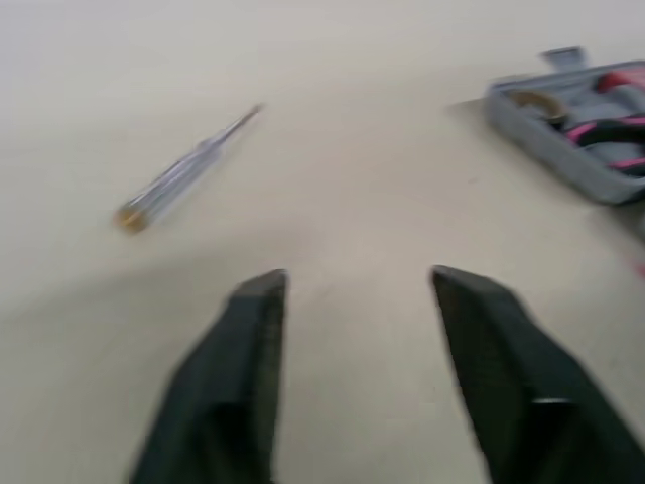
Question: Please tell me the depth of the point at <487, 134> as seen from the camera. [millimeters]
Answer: 258 mm

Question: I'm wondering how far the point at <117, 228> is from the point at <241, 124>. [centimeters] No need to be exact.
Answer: 10 cm

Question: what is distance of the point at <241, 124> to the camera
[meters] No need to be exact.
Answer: 0.24 m

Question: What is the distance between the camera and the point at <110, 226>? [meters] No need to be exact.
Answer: 0.18 m

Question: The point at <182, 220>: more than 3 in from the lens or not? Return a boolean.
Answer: true

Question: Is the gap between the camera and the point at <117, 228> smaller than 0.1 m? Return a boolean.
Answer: false

